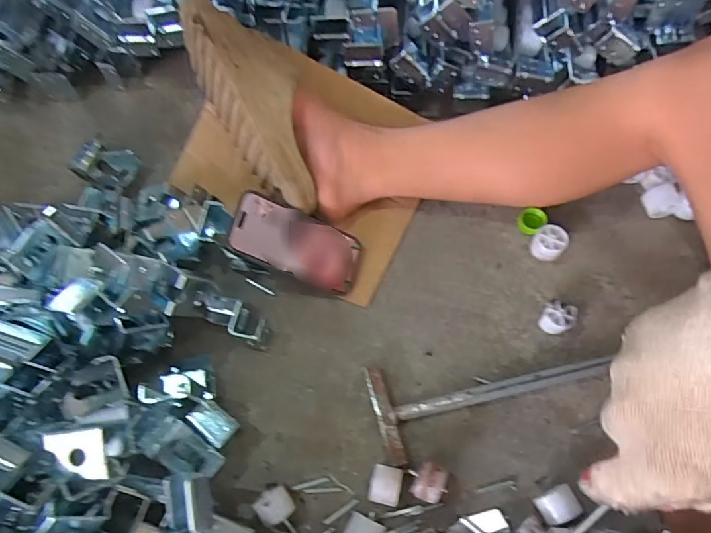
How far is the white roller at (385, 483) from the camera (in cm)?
47.6
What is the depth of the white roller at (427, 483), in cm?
47.1
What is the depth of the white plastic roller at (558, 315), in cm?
53.1
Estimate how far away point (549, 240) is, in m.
0.551
